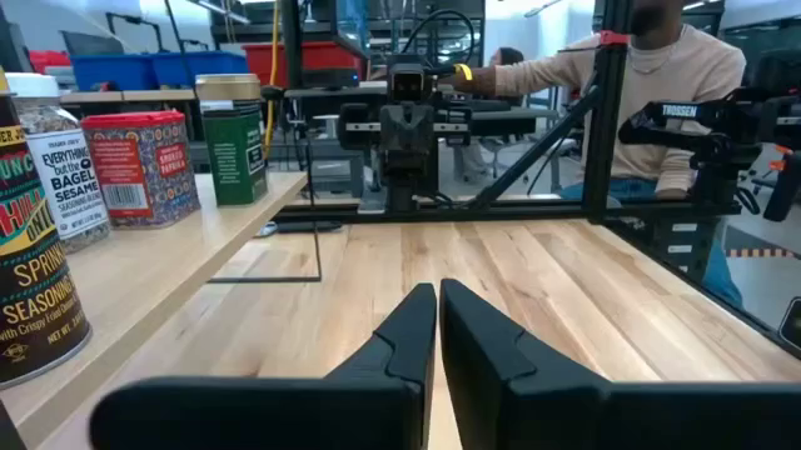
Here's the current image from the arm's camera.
What distance lies between the lid at (132, 119) and the tips of the gripper (centimeters)? Format: JSON
=> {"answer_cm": 27.9}
